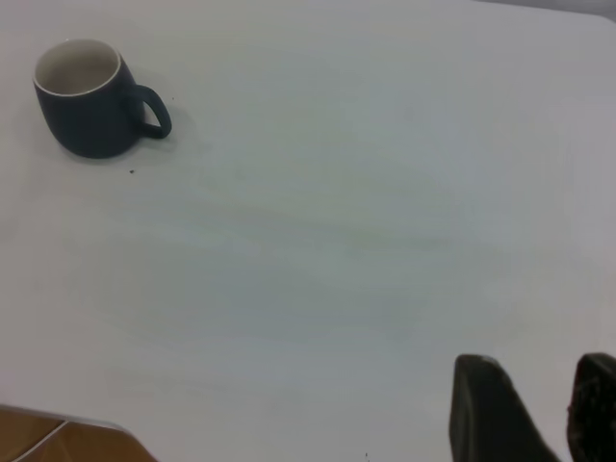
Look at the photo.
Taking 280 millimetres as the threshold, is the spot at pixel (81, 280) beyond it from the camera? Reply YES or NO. YES
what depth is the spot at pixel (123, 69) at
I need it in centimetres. 52.3
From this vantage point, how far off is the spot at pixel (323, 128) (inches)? 23.7
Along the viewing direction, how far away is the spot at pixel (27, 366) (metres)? 0.474
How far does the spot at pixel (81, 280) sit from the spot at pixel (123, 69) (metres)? 0.190
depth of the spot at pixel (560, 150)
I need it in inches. 23.0
